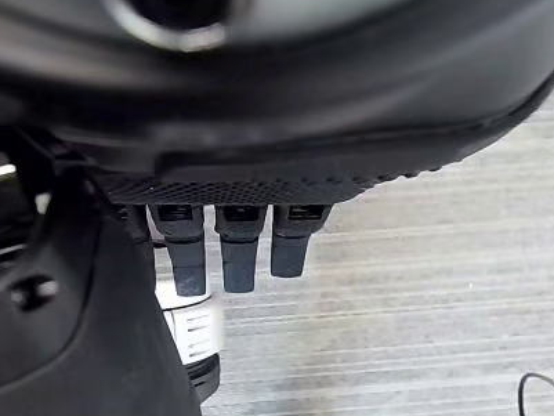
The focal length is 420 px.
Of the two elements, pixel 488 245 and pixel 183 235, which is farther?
pixel 488 245

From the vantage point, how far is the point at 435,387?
26.98 inches

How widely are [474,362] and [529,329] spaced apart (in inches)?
3.89

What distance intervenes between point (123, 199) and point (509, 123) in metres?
0.074

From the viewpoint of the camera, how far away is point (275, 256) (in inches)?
7.03

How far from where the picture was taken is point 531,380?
0.696 m

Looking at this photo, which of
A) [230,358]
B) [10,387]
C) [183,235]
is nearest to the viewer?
[10,387]

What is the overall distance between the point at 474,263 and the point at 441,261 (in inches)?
1.98

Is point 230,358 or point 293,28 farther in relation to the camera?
point 230,358

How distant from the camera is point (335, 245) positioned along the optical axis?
2.164 ft

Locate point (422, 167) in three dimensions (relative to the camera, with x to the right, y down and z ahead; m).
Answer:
(0.028, -0.008, 0.085)

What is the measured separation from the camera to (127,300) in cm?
6.2

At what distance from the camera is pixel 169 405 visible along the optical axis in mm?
69

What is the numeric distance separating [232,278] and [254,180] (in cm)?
12.1

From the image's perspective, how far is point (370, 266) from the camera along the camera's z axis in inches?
26.19

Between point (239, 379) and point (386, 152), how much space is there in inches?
26.06

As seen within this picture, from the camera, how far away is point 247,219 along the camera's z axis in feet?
0.470

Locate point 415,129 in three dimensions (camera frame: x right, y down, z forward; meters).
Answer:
(0.022, -0.012, 0.071)

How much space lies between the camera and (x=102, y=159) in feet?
0.209

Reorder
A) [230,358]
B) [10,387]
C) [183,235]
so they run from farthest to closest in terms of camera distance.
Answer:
[230,358] → [183,235] → [10,387]

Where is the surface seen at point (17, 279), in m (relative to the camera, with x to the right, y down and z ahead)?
(-0.031, 0.008, 0.046)

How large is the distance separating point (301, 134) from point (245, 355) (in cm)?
65.2

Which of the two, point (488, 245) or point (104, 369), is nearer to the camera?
point (104, 369)
